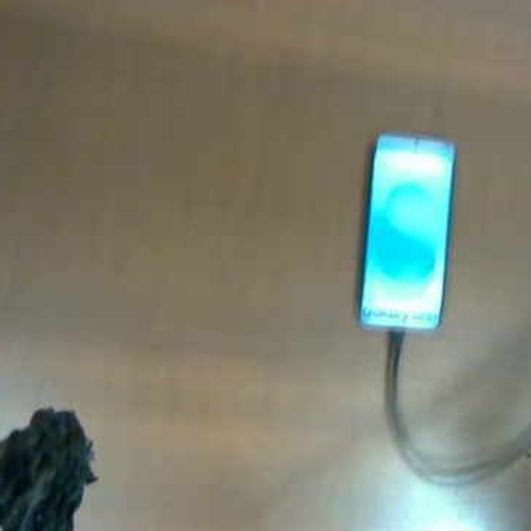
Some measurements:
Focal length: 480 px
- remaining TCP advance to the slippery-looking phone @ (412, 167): 35.2cm
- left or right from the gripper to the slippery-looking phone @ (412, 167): right
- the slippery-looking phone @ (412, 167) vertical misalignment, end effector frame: down by 3.6cm
